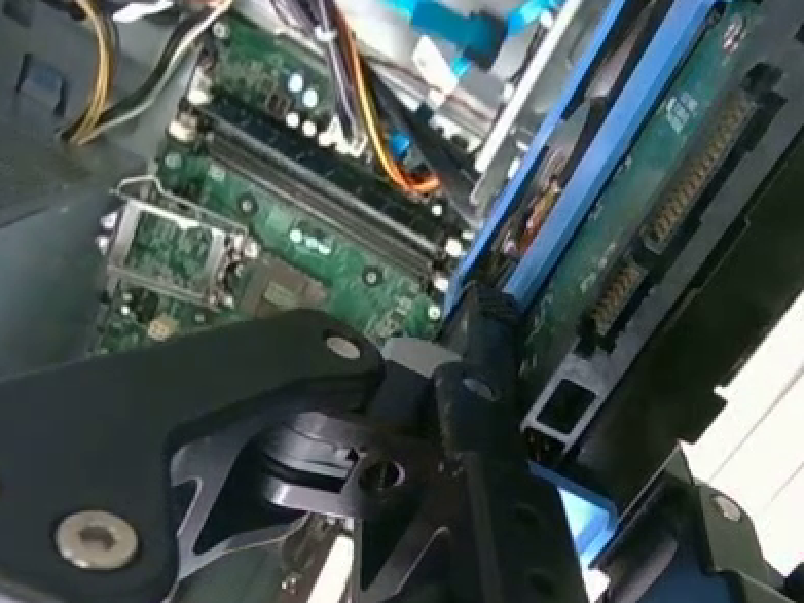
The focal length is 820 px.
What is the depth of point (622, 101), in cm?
13.7
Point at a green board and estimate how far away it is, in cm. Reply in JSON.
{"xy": [675, 126], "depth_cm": 11.7}
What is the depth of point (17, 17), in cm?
40.6
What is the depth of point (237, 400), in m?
0.09
